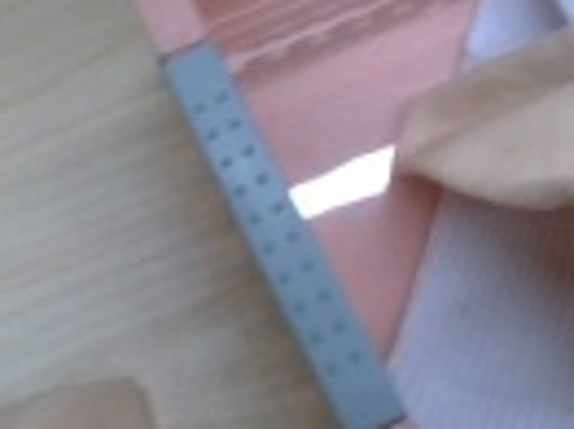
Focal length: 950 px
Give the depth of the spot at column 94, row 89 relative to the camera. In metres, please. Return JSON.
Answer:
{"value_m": 0.273}
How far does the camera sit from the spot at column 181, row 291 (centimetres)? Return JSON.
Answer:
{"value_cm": 25.0}
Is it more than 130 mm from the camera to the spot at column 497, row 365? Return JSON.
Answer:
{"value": true}
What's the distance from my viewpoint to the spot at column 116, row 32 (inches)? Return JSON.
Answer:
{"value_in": 11.1}
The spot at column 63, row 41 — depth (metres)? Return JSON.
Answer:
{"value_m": 0.279}
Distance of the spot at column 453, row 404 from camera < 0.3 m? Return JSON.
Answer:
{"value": true}
